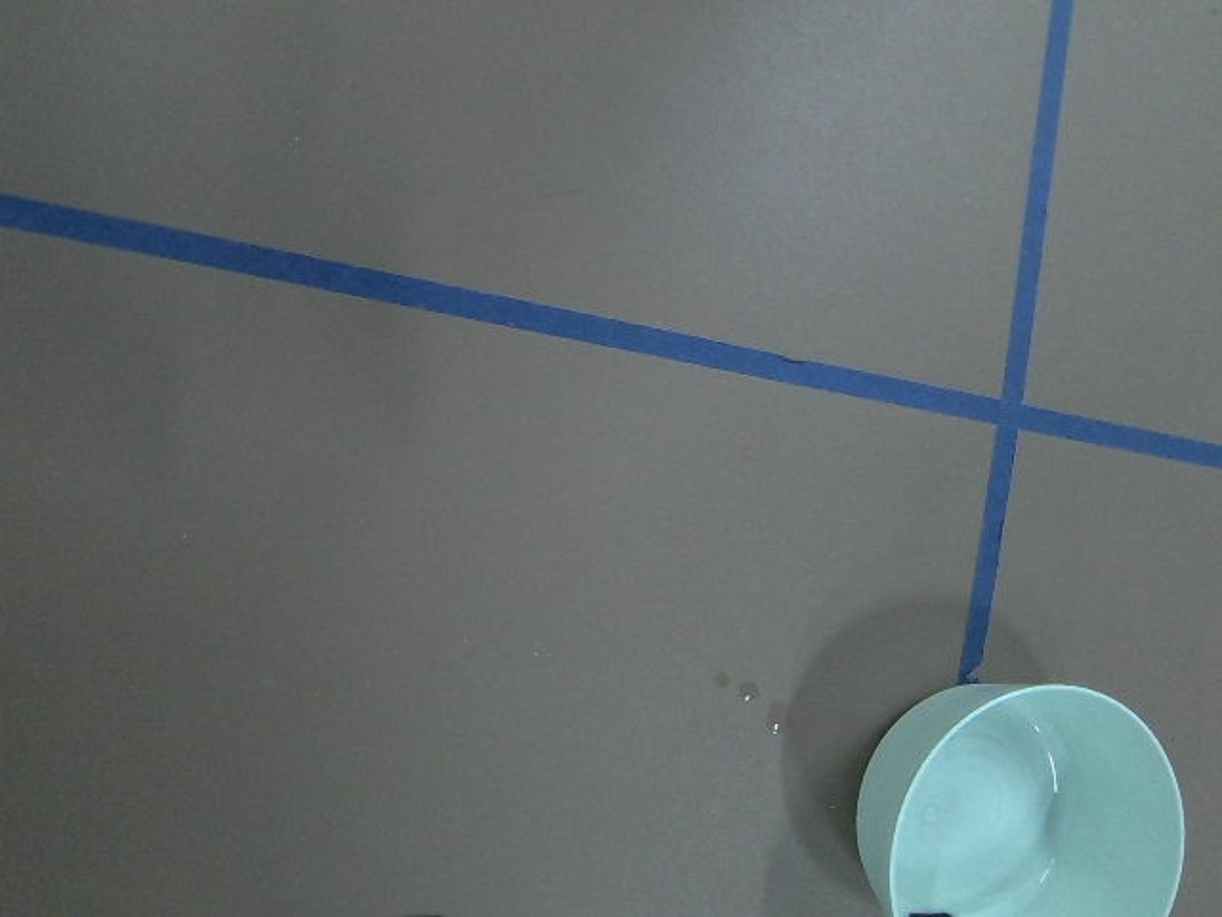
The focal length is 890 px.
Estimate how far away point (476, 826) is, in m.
0.310
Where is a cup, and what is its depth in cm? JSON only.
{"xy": [1016, 801], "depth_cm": 34.9}
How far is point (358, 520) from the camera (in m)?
0.300
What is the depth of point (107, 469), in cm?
28.4
